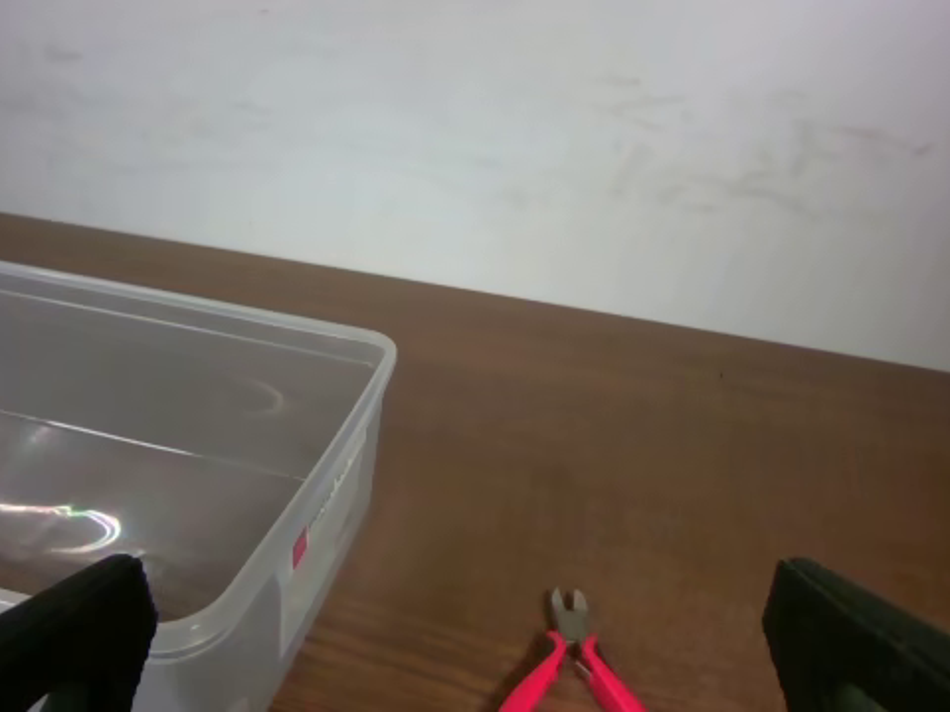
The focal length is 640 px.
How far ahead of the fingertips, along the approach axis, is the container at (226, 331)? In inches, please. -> About 9.1 in, forward only.
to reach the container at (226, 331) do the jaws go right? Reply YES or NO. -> NO
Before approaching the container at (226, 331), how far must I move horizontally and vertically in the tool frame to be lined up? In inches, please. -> Move 4.7 in to the left and 2.2 in down.
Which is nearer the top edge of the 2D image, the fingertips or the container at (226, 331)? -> The container at (226, 331) is closer to the top edge than the fingertips.
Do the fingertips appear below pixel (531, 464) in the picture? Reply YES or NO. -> YES.
